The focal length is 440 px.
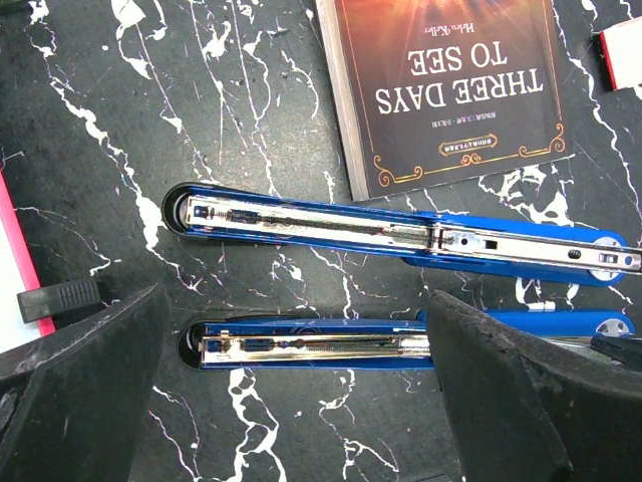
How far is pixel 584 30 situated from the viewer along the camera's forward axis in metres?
0.283

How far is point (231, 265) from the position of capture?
23.8 centimetres

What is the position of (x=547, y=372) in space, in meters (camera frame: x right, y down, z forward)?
(0.041, 0.024, 0.080)

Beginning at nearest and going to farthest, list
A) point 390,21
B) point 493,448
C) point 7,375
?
1. point 7,375
2. point 493,448
3. point 390,21

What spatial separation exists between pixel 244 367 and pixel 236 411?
0.039m

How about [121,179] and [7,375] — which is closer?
[7,375]

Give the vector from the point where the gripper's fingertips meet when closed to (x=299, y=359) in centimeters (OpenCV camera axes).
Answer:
(-0.2, 4.3, 7.7)

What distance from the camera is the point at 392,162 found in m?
0.237

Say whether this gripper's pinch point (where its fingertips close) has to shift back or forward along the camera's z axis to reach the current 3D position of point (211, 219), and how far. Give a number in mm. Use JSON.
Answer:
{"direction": "forward", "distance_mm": 61}

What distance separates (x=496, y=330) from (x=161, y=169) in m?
0.186

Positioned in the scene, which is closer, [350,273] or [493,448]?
[493,448]

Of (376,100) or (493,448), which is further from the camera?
(376,100)

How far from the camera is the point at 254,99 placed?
9.33 inches

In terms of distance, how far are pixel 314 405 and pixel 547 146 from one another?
0.686 ft

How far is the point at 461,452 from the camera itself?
0.119 meters

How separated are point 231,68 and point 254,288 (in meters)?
0.121

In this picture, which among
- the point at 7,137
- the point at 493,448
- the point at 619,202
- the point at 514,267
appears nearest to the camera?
the point at 493,448

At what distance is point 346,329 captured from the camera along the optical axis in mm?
232

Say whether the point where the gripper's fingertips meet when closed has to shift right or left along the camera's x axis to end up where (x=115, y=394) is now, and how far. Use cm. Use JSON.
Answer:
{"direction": "left", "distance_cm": 4.2}

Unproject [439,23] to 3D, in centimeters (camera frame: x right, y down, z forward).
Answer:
(6.7, -12.3, 24.8)

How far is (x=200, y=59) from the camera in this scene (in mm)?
229

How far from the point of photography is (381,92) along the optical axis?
0.235 meters

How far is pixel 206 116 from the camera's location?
0.231 metres

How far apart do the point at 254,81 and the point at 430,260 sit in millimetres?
140

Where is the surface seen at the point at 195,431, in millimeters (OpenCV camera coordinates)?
(-70, 106, 237)

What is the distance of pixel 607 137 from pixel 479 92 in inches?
4.02

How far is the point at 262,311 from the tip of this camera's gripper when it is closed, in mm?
99
